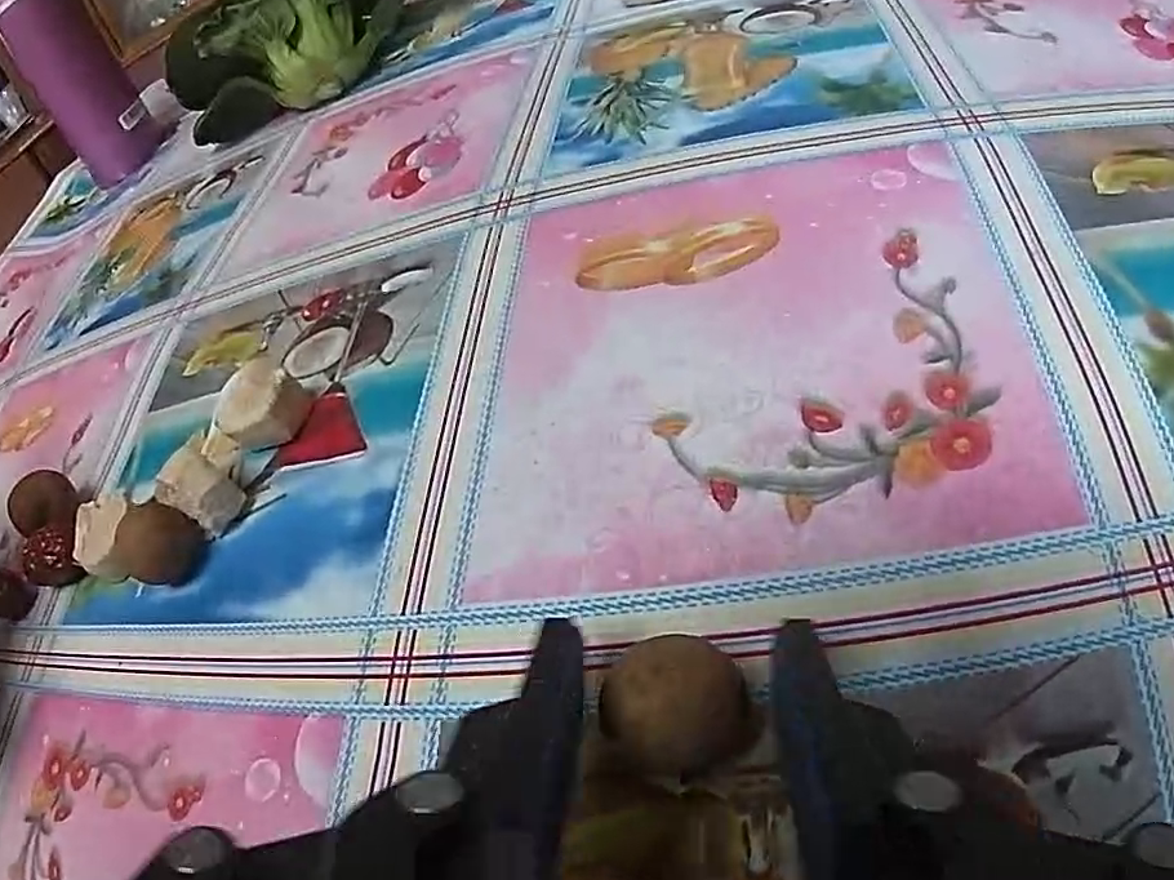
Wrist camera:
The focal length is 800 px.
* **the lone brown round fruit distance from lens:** 11.1 cm
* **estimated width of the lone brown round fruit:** 2.3 cm
